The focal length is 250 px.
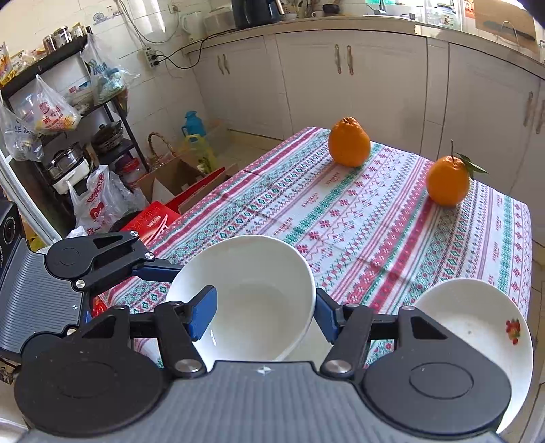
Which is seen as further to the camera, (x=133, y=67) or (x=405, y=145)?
(x=133, y=67)

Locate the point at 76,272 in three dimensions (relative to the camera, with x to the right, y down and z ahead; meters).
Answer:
(-0.137, 0.028, 0.147)

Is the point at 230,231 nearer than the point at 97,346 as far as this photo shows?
No

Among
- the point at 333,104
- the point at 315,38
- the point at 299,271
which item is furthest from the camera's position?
the point at 333,104

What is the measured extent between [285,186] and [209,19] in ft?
5.179

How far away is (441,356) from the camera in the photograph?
5.0 cm

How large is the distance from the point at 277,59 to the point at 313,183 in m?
1.051

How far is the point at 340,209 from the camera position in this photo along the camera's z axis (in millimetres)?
383

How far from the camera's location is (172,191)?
1166mm

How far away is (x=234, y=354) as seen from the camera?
5.92 inches

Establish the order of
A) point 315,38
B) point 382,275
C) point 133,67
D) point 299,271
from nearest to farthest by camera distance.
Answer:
point 299,271 < point 382,275 < point 315,38 < point 133,67

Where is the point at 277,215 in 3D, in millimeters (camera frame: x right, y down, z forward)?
(22, -29, 399)

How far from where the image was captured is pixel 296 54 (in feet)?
3.302

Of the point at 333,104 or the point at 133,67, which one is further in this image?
the point at 133,67

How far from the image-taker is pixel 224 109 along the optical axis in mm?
1677

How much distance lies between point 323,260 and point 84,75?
5.673 ft

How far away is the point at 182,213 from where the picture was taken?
816 mm

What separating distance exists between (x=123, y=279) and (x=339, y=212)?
1.027ft

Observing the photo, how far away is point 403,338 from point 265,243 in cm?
11.8

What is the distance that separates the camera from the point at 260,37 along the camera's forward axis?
1043 millimetres

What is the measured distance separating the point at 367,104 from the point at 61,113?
1426 mm

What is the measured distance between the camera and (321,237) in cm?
35.3

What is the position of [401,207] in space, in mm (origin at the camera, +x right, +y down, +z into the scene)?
(217, -41, 360)
